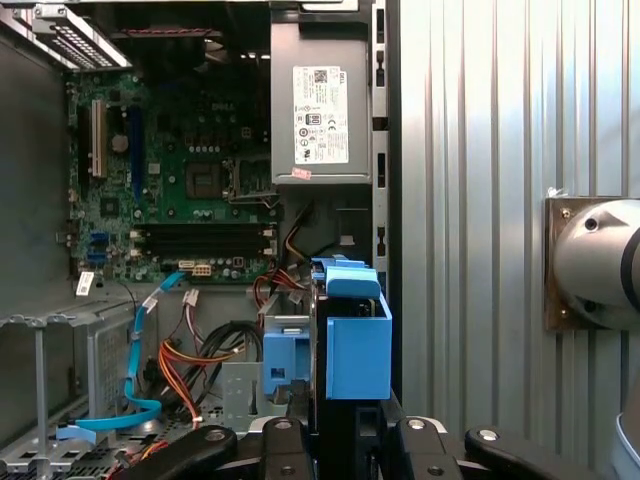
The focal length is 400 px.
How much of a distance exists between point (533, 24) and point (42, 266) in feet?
2.048

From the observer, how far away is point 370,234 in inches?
12.40

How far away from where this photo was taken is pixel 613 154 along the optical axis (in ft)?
1.552

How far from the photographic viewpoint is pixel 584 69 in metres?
0.471

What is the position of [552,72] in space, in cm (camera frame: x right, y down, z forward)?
(28.0, -20.8, 47.1)

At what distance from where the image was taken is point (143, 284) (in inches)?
18.06

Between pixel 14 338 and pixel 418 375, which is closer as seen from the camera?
pixel 14 338

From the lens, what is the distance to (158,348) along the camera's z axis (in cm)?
46.3

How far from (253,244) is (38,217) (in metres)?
0.225

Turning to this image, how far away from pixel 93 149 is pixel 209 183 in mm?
132

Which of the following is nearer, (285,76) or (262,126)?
(285,76)

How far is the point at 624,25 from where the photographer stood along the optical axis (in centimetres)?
47.1

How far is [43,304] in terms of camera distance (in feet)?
1.354

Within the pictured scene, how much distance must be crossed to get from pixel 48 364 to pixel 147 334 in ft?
0.345

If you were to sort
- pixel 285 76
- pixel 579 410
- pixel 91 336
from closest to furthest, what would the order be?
1. pixel 285 76
2. pixel 91 336
3. pixel 579 410

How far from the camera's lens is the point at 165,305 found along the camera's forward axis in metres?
0.468

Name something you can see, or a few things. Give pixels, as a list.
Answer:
- orange cables [172,378]

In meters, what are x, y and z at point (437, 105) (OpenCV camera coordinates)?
(0.141, -0.168, 0.472)
